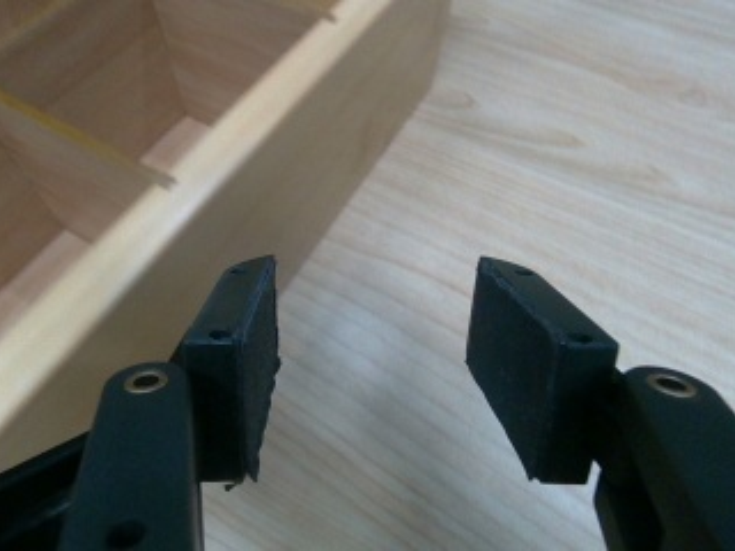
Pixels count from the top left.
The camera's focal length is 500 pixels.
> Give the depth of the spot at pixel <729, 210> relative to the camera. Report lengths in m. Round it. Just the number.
0.21
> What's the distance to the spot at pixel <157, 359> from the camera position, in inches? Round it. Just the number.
4
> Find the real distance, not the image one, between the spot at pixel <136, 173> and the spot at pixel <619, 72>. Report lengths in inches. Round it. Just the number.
9
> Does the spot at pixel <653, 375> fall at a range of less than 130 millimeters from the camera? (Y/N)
Y.
